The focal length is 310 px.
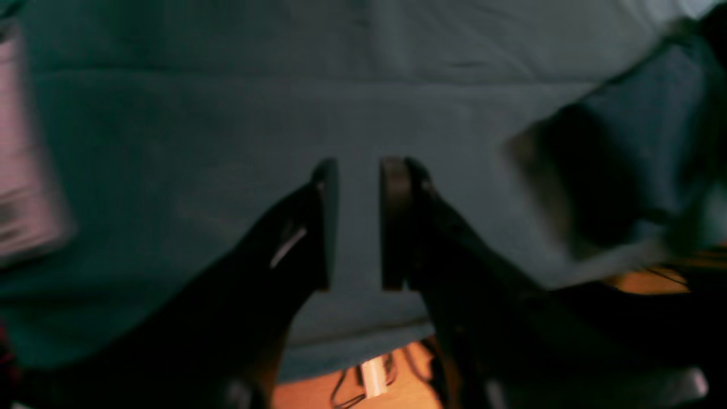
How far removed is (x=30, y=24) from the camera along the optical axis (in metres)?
0.15

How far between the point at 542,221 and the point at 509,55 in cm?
13.1

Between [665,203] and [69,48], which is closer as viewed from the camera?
[69,48]

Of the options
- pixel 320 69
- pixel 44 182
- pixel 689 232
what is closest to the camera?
pixel 44 182

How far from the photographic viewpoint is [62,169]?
6.26 inches

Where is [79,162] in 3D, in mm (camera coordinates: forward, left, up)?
(161, 154, 24)

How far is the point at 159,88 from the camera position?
0.17 m

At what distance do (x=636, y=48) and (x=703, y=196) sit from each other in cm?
14.8

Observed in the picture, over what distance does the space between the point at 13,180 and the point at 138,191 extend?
0.05 meters

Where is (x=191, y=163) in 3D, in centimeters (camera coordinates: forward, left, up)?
(17.6, 10.2, 2.5)

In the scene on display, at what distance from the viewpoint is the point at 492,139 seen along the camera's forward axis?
230mm

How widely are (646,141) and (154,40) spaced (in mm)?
361

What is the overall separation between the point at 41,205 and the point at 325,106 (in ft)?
0.49

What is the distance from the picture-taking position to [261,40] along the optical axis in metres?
0.19

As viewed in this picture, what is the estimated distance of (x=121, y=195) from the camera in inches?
6.54

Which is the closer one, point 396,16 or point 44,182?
point 44,182

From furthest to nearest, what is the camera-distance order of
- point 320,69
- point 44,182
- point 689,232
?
1. point 689,232
2. point 320,69
3. point 44,182

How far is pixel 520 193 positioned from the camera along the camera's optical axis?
0.23 m

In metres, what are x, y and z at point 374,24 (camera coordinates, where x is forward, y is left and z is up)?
(0.209, -0.003, 0.125)

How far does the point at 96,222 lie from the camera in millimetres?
162

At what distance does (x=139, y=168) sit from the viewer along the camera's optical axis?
16.9cm

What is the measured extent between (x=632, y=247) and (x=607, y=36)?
18.5 centimetres
